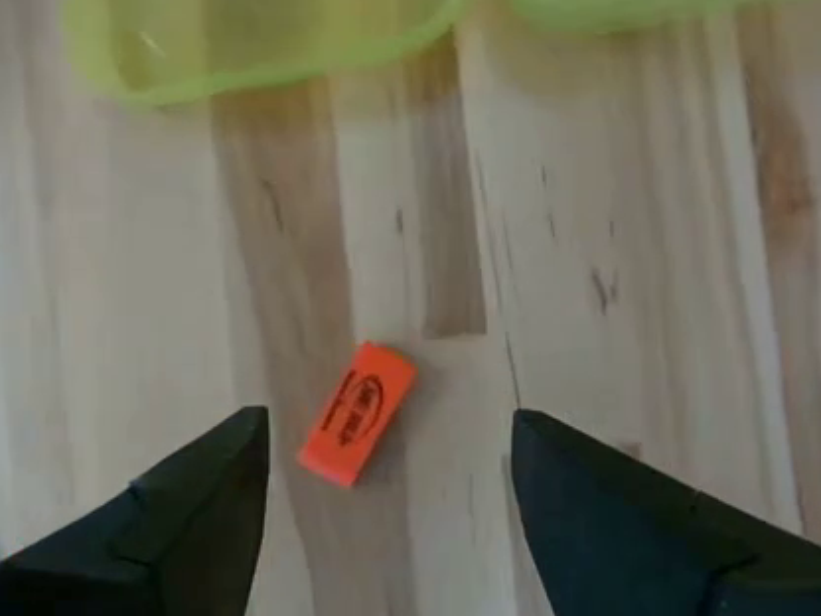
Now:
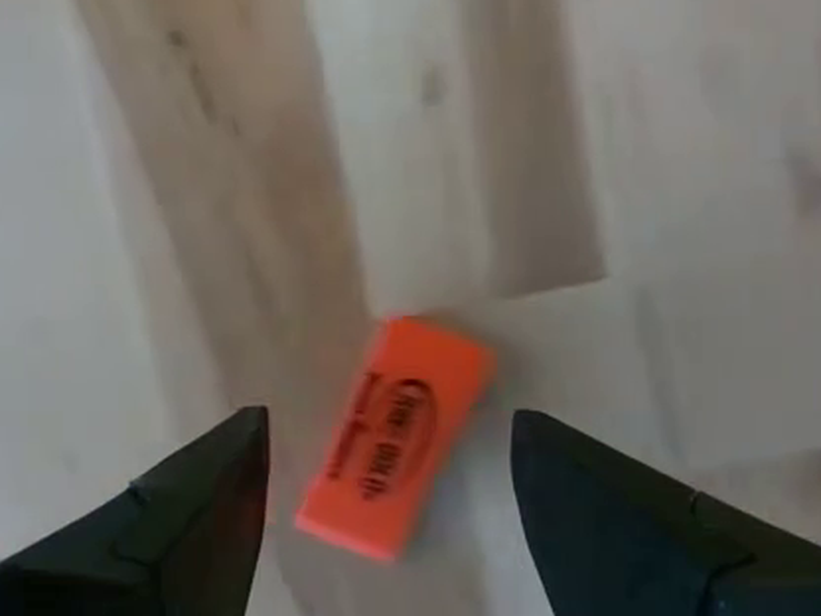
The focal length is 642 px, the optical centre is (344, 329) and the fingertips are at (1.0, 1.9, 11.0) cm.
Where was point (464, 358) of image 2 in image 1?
[402, 369]
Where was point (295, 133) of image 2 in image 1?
[324, 240]
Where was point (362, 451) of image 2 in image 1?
[341, 415]
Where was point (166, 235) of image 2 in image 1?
[249, 290]
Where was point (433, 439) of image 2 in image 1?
[380, 413]
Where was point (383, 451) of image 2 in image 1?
[353, 417]
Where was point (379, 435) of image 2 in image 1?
[352, 407]
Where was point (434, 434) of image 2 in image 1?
[381, 411]
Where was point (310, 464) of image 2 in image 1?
[312, 421]
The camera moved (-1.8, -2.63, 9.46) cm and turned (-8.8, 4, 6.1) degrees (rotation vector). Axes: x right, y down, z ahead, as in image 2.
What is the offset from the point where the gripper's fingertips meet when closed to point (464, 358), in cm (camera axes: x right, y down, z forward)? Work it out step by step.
Same point in image 1: (402, 369)
Lens distortion: small
Corrected for the turn = (402, 369) rotated by (8.8, -4, -6.1) degrees = (356, 266)
Parallax in x = 356 - 464 = -108 px
Pixels from centre = 356 - 344 = 12 px
Depth = (focal length · move right - pixels from centre · move ahead) / parallax = (642 · (-1.8) - 12 · 9.46) / (-108) = (-1155.6 - 113.52) / (-108) = -1269.12 / (-108) = 11.8 cm
Right of the camera = (x - centre x) · depth / focal length = (464 - 344) · 11.8 / 642 = 2.2 cm
Down from the camera = (y - centre y) · depth / focal length = (358 - 329) · 11.8 / 642 = 0.5 cm
Offset = (right, down, depth) - fingertips = (2.2, 0.5, 11.8) - (1.0, 1.9, 11.0) = (1.2, -1.4, 0.8) cm
Between the fingers? maybe
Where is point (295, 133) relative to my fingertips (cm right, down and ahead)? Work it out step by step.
Same point in image 1: (324, 240)
Lens distortion: small
Corrected for the turn = (324, 240) rotated by (8.8, -4, -6.1) degrees = (262, 141)
Parallax in x = 262 - 295 = -33 px
Pixels from centre = 262 - 344 = -82 px
Depth = (focal length · move right - pixels from centre · move ahead) / parallax = (642 · (-1.8) - (-82) · 9.46) / (-33) = (-1155.6 - (-775.72)) / (-33) = -379.88 / (-33) = 11.5 cm
Right of the camera = (x - centre x) · depth / focal length = (295 - 344) · 11.5 / 642 = -0.9 cm
Down from the camera = (y - centre y) · depth / focal length = (133 - 329) · 11.5 / 642 = -3.5 cm
Offset = (right, down, depth) - fingertips = (-0.9, -3.5, 11.5) - (1.0, 1.9, 11.0) = (-1.9, -5.4, 0.5) cm
Between the fingers? no
